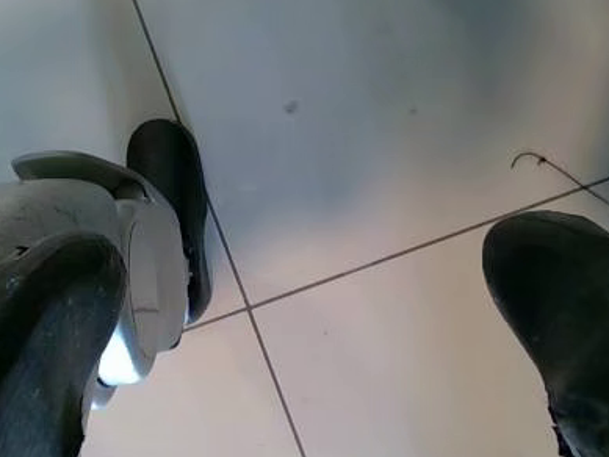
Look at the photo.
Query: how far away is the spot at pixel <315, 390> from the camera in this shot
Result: The camera's distance to the spot at pixel <315, 390> comes out to 639 millimeters.
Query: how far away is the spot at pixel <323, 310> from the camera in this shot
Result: The camera's distance to the spot at pixel <323, 310> comes out to 626 millimeters.
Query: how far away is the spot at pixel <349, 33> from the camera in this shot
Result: The camera's distance to the spot at pixel <349, 33> comes out to 578 millimeters.
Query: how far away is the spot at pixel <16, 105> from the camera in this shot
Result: The camera's distance to the spot at pixel <16, 105> comes out to 554 millimeters.
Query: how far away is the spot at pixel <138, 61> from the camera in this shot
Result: The camera's distance to the spot at pixel <138, 61> comes out to 561 millimeters.
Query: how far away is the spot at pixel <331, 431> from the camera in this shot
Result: The camera's distance to the spot at pixel <331, 431> comes out to 647 millimeters.
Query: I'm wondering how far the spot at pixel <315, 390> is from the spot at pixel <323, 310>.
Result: The vector from the spot at pixel <323, 310> to the spot at pixel <315, 390> has a length of 82 millimeters.
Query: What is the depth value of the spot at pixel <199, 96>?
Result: In this image, the depth of the spot at pixel <199, 96> is roughly 572 millimeters.
